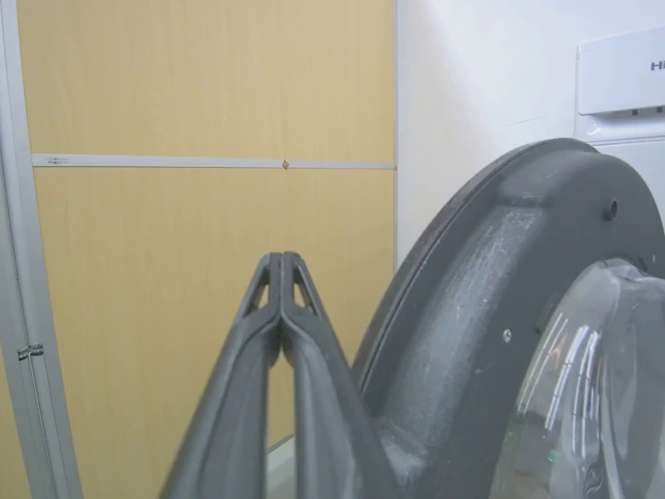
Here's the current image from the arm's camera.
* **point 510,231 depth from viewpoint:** 19.0 centimeters
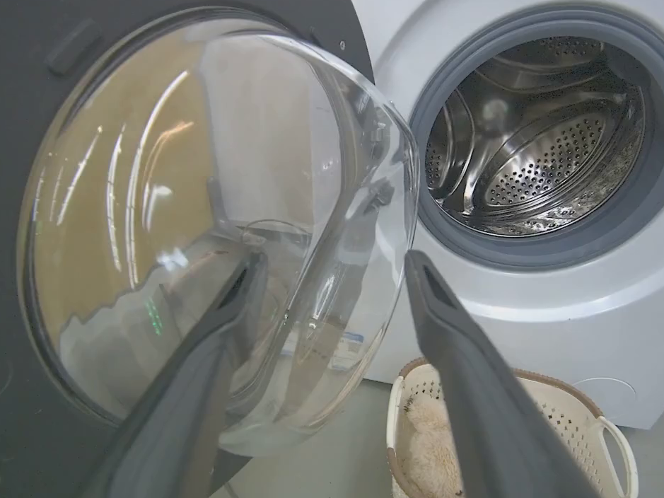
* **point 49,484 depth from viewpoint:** 18.3 centimeters
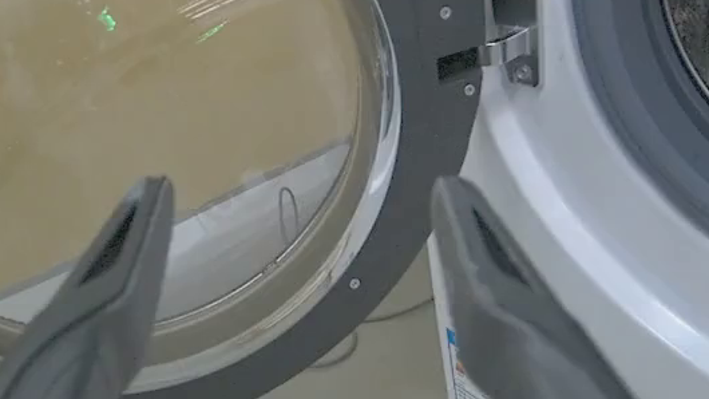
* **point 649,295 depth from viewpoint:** 47.6 centimeters
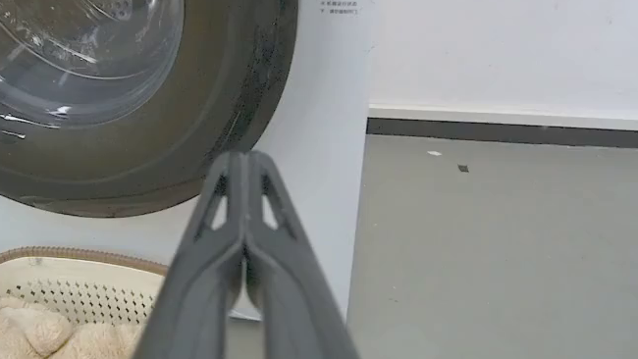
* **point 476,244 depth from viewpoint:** 84.3 centimeters
